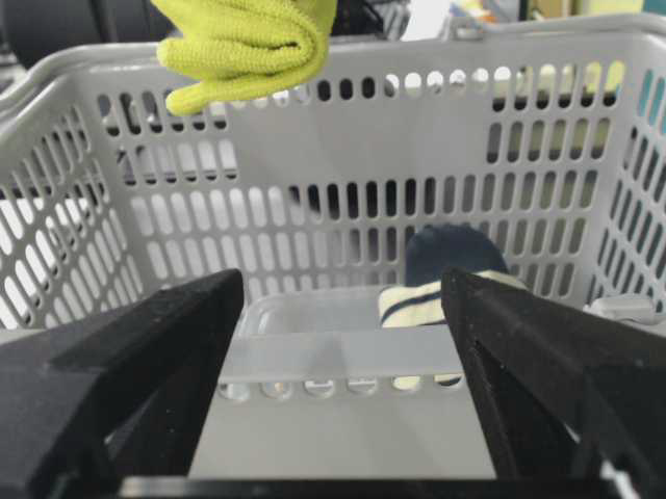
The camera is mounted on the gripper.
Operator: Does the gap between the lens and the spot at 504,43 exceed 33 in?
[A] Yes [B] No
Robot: [B] No
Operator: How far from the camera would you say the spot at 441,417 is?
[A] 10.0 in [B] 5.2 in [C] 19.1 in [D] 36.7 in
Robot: [A] 10.0 in
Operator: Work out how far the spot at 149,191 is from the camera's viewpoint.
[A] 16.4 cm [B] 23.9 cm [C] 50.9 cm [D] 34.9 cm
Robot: [C] 50.9 cm
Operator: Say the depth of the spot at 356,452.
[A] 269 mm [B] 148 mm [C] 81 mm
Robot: [A] 269 mm
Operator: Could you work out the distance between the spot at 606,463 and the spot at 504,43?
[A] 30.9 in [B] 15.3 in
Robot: [B] 15.3 in
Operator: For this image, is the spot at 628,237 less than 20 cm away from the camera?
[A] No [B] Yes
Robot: [A] No
